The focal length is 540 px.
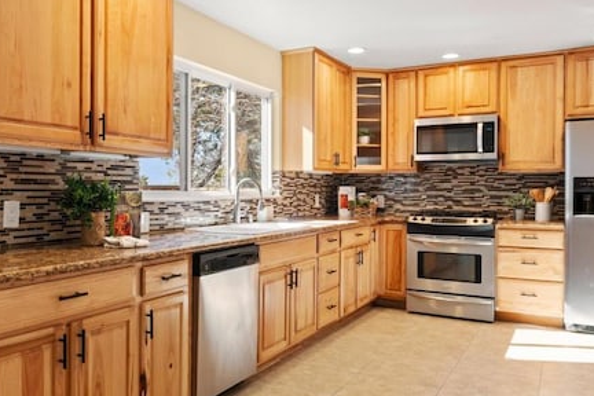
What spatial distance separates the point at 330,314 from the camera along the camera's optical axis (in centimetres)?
422

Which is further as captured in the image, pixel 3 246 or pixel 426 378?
pixel 426 378

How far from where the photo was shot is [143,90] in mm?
2727

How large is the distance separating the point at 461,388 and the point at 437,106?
9.63ft

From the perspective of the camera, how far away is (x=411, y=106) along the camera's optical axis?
18.0 feet

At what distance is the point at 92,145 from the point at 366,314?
338 cm

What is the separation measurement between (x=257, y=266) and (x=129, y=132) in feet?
3.50

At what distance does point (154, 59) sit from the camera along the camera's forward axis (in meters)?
2.81

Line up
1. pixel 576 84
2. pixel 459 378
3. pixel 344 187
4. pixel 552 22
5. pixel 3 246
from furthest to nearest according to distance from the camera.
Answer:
pixel 344 187
pixel 576 84
pixel 552 22
pixel 459 378
pixel 3 246

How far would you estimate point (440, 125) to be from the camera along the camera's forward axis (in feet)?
17.3

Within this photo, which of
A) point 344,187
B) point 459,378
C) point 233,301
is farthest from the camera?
point 344,187

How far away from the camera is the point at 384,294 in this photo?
17.6 feet

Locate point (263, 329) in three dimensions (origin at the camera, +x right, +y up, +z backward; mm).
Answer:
(-206, -789, -3240)

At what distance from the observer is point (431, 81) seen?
5386 millimetres

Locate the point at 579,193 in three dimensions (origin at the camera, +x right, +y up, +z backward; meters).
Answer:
(2.26, 0.04, -4.56)

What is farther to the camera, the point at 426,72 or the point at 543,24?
the point at 426,72

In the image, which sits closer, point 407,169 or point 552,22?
point 552,22

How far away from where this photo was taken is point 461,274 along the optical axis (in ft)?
16.2

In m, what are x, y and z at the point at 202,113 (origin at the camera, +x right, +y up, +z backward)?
(-0.69, 0.62, -3.89)

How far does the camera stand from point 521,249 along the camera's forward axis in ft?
15.8

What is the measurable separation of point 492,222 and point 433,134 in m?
1.01

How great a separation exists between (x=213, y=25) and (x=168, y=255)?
2051mm

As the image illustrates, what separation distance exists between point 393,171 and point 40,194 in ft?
12.4
